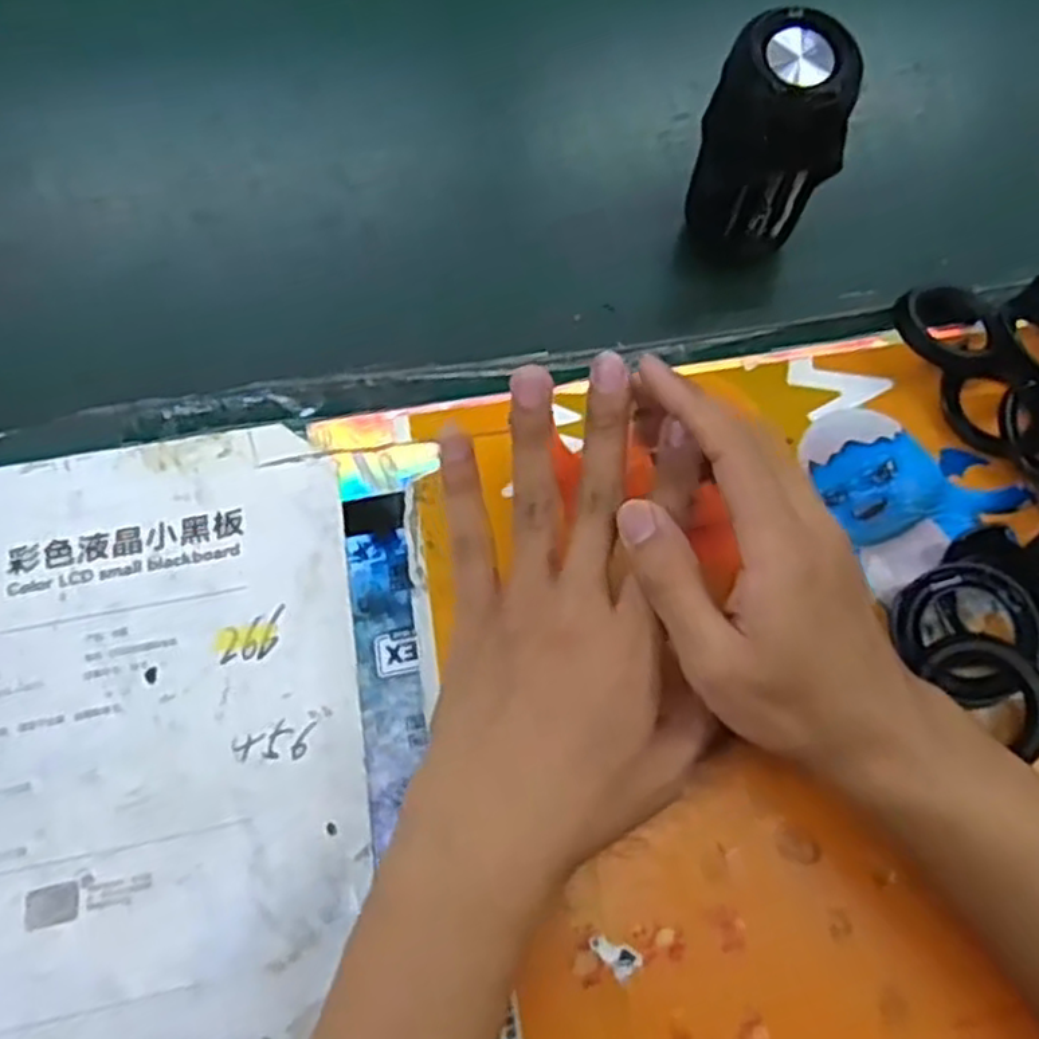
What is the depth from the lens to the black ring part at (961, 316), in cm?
50.2
